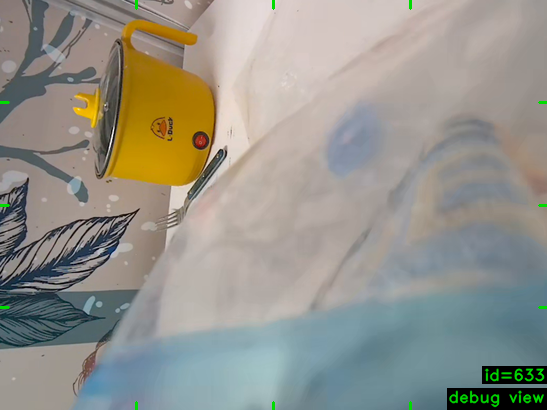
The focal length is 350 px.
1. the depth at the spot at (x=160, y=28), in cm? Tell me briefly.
Around 50.6 cm.
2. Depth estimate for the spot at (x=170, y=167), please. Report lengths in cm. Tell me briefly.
Roughly 51.2 cm from the viewpoint.
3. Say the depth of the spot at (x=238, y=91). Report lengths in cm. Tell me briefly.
Depth: 46.9 cm.
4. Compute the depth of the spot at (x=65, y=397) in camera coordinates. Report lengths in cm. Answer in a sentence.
Its depth is about 64.3 cm.
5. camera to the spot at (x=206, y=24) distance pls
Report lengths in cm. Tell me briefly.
60.6 cm.
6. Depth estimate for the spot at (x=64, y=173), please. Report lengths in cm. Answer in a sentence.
I'd say 65.5 cm.
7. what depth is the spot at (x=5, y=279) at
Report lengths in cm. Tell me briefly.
Looks like 61.3 cm.
